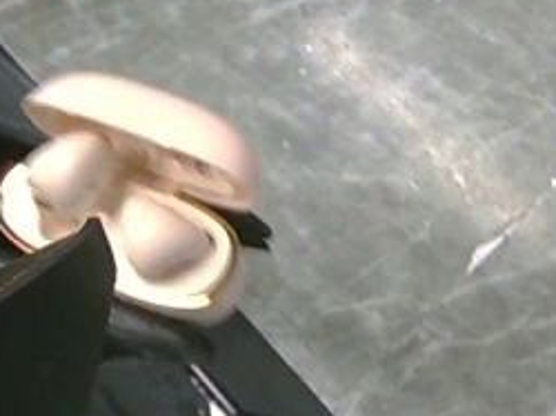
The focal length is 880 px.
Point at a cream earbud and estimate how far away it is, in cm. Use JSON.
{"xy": [163, 241], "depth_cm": 17.7}
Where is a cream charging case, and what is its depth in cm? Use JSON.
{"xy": [183, 156], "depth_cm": 17.6}
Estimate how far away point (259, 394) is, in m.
0.47
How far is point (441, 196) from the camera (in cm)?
47.9
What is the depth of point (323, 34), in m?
0.52
